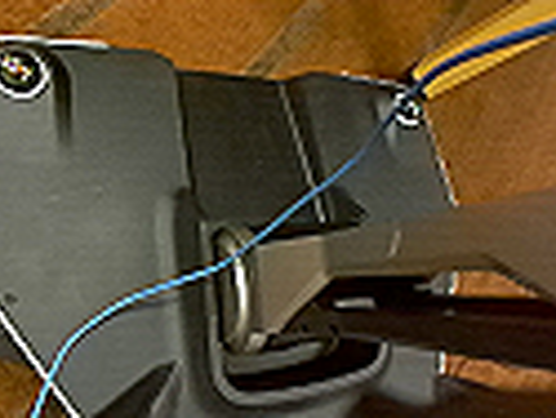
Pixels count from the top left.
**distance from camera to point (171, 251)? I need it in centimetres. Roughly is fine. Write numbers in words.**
Forty-one centimetres

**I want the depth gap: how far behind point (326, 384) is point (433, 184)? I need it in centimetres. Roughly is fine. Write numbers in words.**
Twenty-two centimetres

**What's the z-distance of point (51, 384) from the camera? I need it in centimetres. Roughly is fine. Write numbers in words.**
Thirty-three centimetres

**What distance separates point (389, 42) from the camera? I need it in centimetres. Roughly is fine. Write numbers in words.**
One hundred ten centimetres

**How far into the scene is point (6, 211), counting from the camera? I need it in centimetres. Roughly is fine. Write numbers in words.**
Thirty-six centimetres

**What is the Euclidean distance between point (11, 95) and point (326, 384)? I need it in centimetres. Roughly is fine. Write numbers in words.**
Forty-four centimetres

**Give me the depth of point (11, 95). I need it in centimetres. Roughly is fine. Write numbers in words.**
Thirty-eight centimetres

